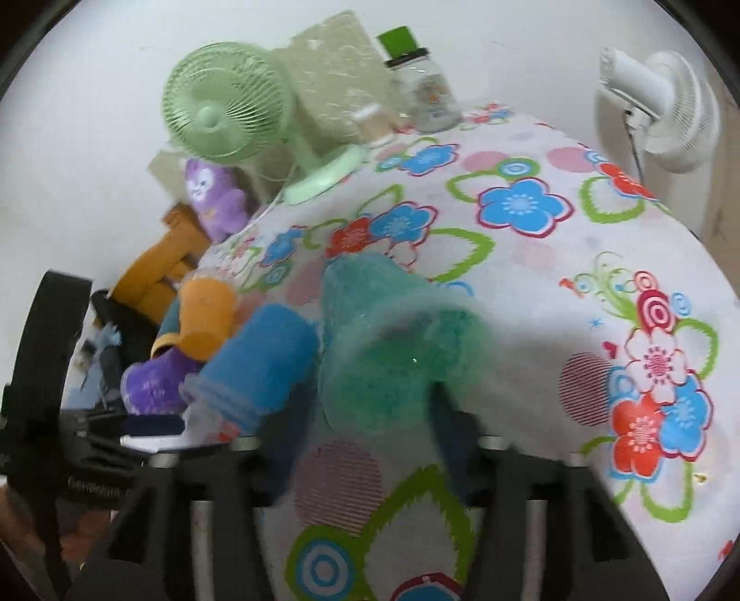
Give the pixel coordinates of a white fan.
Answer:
(662, 107)

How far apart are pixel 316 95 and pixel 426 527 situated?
0.64 m

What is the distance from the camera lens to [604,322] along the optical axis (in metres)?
0.11

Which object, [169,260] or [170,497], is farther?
[169,260]

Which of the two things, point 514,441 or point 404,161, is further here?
point 404,161

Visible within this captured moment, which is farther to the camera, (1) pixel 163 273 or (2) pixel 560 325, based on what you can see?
(1) pixel 163 273

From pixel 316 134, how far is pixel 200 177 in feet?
0.86

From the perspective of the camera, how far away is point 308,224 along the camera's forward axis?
0.36 metres

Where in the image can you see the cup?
(393,338)

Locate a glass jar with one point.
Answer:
[426, 93]

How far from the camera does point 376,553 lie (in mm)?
103

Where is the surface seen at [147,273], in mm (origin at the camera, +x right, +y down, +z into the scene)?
(-706, -137, 704)

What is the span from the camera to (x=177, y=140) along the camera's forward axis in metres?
0.32

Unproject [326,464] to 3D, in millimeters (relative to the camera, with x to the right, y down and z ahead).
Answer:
(-24, 86, 148)

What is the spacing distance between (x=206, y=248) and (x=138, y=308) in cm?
49.5

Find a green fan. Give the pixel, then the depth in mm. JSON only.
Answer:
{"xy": [222, 107], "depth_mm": 266}

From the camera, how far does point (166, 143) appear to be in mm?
458

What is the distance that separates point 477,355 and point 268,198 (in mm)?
621

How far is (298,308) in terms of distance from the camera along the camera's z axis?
25.3 cm

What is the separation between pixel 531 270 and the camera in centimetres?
15.6

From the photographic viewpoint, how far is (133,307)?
2.667ft
